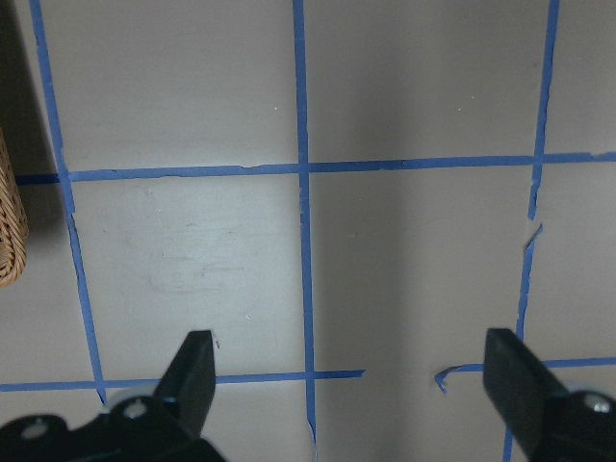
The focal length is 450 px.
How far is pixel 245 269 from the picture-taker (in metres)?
0.479

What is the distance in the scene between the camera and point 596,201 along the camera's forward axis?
18.55 inches

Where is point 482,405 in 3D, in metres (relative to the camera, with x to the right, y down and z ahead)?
(0.198, 0.209, 0.533)

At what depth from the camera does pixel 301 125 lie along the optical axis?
17.38 inches

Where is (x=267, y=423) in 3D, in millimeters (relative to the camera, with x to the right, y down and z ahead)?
(-57, 228, 530)

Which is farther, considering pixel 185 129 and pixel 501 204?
pixel 501 204

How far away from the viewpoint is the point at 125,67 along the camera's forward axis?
42.2 centimetres

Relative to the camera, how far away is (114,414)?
0.313 feet

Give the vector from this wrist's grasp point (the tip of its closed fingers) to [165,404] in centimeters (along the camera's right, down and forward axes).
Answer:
(-4.7, 0.3, -5.3)

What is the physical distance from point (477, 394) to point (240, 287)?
0.305 m

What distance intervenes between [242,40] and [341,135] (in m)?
0.128

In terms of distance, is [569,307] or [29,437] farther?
[569,307]

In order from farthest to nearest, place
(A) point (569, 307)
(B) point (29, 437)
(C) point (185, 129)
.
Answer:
(A) point (569, 307) → (C) point (185, 129) → (B) point (29, 437)

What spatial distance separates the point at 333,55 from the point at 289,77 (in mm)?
47

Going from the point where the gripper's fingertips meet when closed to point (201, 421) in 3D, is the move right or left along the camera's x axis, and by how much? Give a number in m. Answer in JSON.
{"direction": "left", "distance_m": 0.044}

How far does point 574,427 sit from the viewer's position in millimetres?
91

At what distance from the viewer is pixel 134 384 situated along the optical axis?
0.511m

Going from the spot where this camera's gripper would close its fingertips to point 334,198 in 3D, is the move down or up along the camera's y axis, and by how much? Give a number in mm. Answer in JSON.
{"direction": "up", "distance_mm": 70}

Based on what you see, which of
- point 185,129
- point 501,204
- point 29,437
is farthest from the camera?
point 501,204

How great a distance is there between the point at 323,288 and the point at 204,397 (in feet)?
1.174

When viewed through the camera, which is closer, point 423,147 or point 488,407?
point 423,147

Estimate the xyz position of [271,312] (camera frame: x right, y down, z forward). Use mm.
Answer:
(-48, 91, 493)

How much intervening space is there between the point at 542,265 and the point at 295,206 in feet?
0.901

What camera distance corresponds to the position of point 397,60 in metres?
0.428

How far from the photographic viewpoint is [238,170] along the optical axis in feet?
1.480

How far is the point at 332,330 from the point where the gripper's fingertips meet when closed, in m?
0.350

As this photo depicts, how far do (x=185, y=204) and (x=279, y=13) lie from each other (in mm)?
205
